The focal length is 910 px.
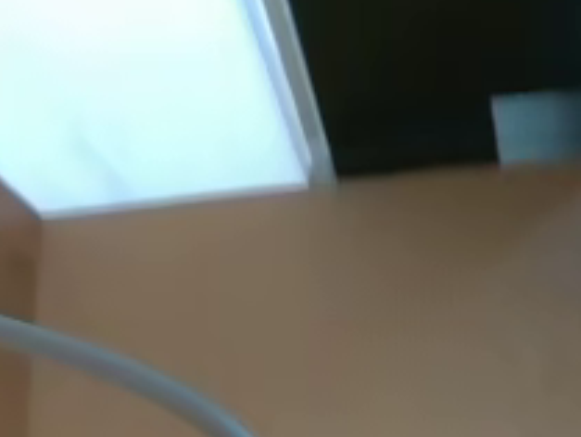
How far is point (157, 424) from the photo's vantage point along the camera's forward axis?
1065 millimetres

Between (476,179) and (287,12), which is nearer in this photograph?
(287,12)

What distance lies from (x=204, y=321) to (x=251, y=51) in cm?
37.3

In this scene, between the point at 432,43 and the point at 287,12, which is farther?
the point at 432,43

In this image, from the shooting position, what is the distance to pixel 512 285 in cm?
104.3

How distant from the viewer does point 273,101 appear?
0.952 metres

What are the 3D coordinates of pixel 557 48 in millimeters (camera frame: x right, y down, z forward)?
(292, -185, 982)

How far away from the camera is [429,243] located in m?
1.077

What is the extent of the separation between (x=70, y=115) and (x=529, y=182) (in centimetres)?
53.6

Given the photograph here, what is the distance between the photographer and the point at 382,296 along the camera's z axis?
1.067 meters

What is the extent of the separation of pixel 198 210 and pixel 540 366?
456mm

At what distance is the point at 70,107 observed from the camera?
930 millimetres

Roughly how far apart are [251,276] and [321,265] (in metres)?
0.086

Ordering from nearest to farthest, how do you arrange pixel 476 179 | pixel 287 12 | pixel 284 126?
1. pixel 287 12
2. pixel 284 126
3. pixel 476 179

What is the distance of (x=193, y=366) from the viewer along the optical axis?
3.543 feet

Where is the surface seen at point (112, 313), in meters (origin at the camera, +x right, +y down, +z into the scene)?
(-0.219, 0.117, 1.119)

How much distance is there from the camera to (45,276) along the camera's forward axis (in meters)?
1.150

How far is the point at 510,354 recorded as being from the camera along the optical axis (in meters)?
1.016

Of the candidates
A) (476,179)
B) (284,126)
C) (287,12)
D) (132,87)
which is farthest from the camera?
(476,179)

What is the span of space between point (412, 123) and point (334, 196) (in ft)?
0.452

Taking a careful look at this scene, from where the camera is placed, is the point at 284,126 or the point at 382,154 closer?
the point at 284,126

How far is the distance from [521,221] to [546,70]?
17.8 cm

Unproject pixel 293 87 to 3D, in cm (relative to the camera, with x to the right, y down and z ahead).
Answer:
(0.3, -13.3, 92.6)
